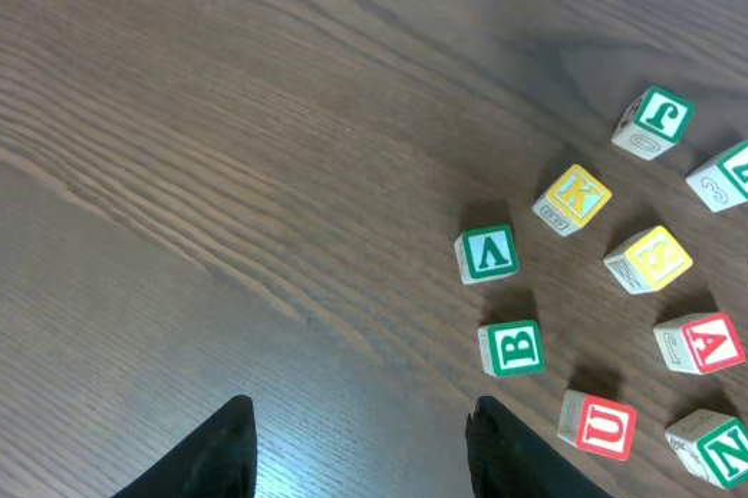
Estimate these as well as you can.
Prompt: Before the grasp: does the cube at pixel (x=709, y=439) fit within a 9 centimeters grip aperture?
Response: Yes.

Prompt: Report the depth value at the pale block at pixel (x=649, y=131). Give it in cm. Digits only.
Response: 29.0

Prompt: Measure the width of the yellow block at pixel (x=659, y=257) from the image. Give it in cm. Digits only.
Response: 3.0

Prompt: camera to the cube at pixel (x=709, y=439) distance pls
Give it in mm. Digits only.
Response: 261

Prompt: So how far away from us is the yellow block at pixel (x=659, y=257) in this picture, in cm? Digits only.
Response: 27.8

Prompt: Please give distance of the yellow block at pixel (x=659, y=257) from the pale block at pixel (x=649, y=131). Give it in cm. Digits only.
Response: 8.0

